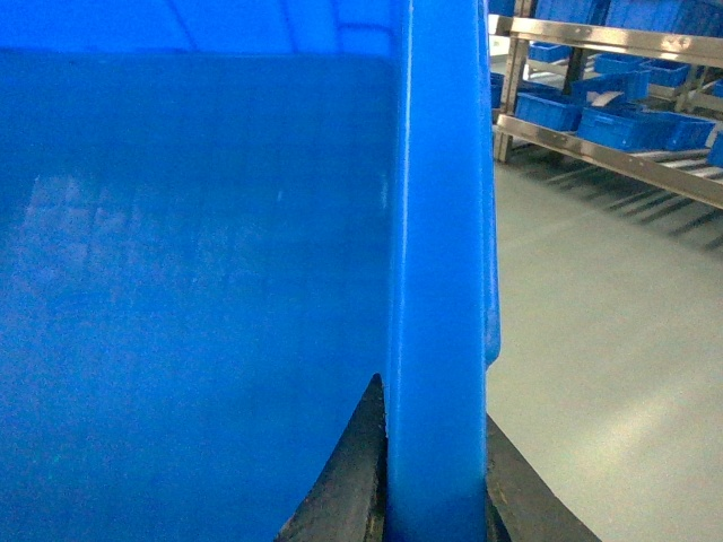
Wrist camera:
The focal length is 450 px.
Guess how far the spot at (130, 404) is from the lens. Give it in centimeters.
That's 22.6 cm.
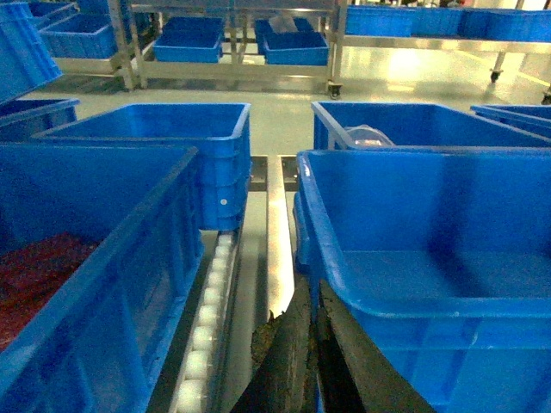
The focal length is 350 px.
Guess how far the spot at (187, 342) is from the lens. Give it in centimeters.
That's 41.0 cm.
